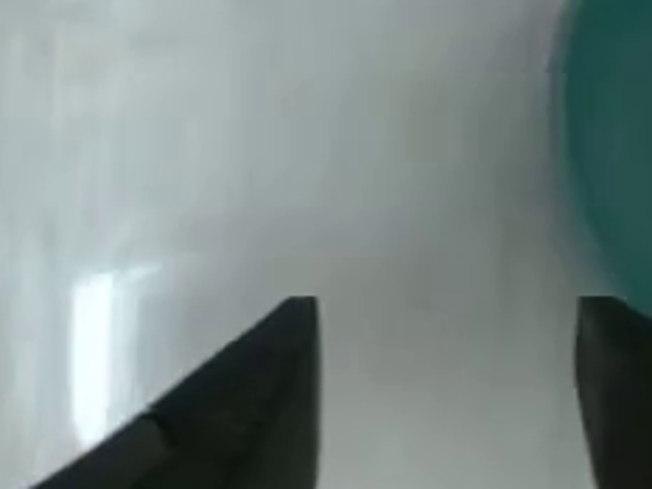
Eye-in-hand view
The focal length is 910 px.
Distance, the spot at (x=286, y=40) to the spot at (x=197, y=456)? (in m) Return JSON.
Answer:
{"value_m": 0.209}
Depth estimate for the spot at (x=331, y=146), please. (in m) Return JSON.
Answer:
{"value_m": 0.263}
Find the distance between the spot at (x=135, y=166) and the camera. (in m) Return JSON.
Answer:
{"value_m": 0.260}
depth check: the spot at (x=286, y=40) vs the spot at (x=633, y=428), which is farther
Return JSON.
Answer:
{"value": "spot at (x=286, y=40)"}
